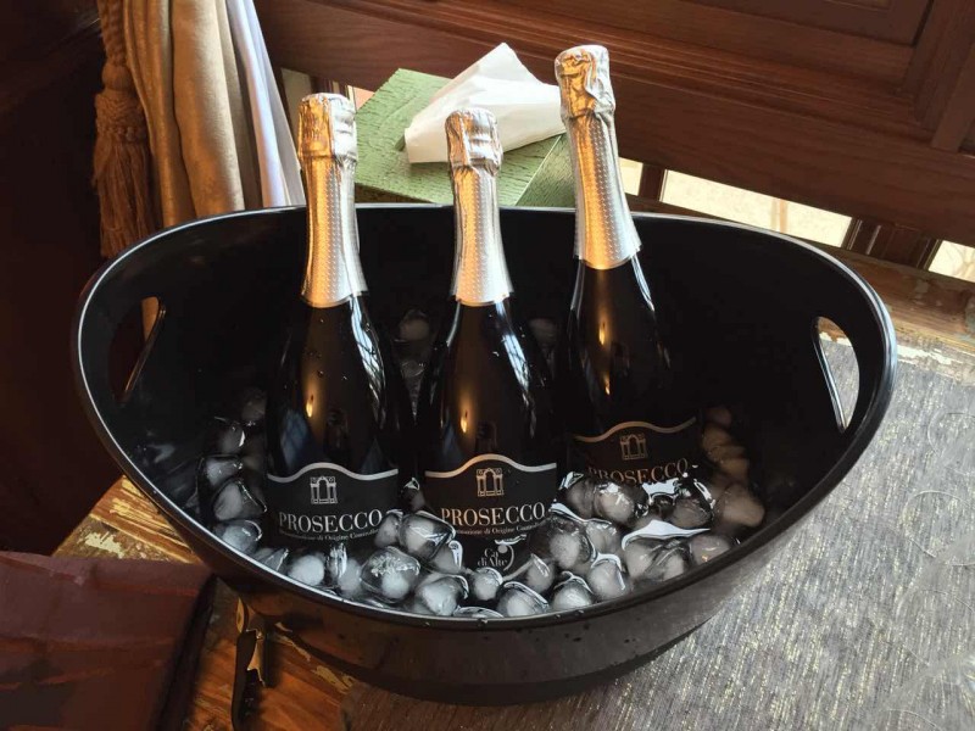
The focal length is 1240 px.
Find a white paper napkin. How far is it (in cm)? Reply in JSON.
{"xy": [494, 95], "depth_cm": 96.6}
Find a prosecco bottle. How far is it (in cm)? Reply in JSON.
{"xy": [486, 379], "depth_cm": 71.1}
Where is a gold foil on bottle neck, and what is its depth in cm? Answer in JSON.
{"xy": [595, 160], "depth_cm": 69.3}
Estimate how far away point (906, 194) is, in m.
1.036
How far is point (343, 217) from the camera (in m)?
0.696
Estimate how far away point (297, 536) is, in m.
0.689
